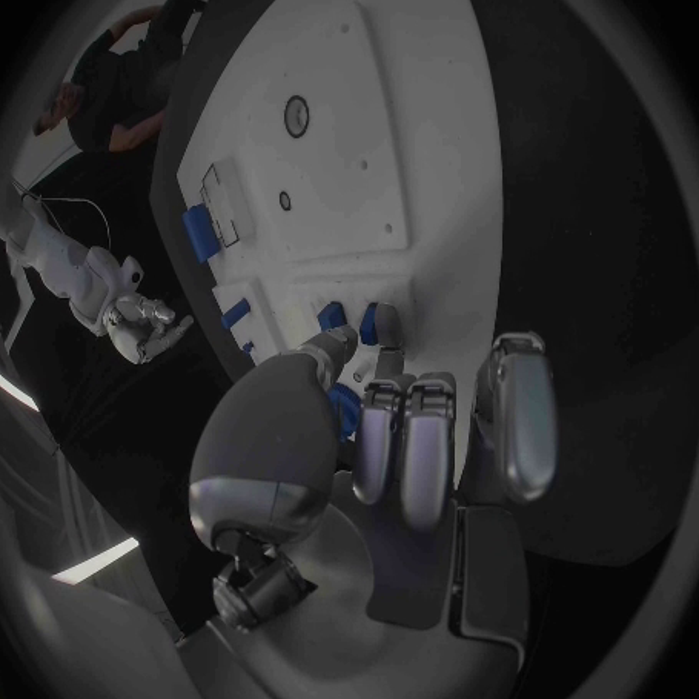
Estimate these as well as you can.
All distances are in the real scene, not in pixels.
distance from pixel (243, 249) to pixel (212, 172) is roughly 0.077 metres
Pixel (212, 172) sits 0.142 metres from the camera.
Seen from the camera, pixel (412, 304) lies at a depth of 0.121 metres.
